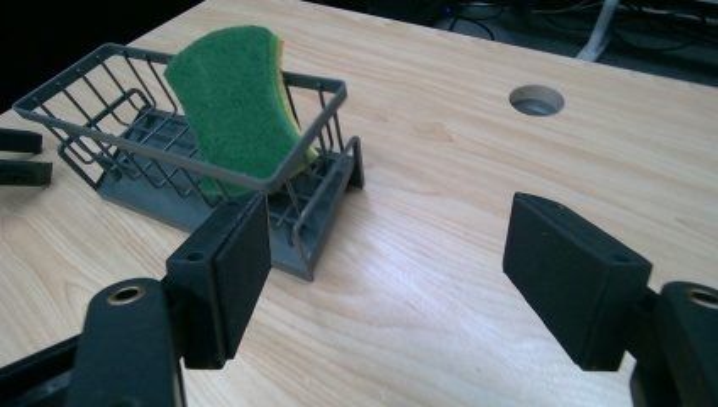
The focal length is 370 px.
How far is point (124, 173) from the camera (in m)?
0.323
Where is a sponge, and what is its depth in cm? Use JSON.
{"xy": [222, 73], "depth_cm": 22.4}
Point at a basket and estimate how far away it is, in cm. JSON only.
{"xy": [109, 107], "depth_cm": 32.2}
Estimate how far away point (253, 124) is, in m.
0.223
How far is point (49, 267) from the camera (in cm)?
29.8
